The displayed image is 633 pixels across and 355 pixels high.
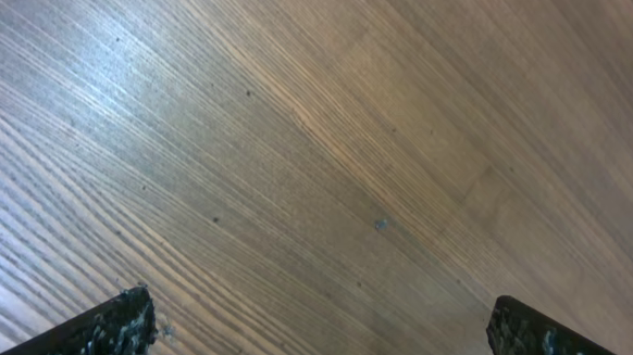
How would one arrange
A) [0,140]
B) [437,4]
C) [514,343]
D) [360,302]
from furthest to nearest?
[437,4] > [360,302] > [0,140] > [514,343]

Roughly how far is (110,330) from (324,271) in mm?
204

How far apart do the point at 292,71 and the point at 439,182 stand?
157 mm

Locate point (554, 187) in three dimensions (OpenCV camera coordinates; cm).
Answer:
(24.0, 1.0, 34.6)

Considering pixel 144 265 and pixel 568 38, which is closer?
pixel 144 265

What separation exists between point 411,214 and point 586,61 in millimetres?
270

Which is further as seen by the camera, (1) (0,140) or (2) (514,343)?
(1) (0,140)

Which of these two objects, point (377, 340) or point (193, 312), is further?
point (377, 340)

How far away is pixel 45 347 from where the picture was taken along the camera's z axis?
62 millimetres

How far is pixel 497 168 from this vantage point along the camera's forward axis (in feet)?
1.068

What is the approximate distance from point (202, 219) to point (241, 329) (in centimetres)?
8.4

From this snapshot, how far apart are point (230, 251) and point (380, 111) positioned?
161mm

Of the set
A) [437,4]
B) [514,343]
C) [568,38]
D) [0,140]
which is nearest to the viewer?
[514,343]

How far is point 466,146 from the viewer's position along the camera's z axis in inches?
12.41

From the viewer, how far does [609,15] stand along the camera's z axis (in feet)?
1.251

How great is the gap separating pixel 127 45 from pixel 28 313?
17.8 cm

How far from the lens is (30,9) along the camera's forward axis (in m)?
0.221

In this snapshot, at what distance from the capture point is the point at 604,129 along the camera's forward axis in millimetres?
372

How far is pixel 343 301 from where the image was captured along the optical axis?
0.898 feet

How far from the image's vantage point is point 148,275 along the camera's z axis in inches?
9.21

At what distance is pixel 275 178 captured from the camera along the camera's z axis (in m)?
0.262

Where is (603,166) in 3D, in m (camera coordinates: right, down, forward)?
(0.311, -0.012, 0.370)

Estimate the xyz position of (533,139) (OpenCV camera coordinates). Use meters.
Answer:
(0.214, -0.038, 0.341)
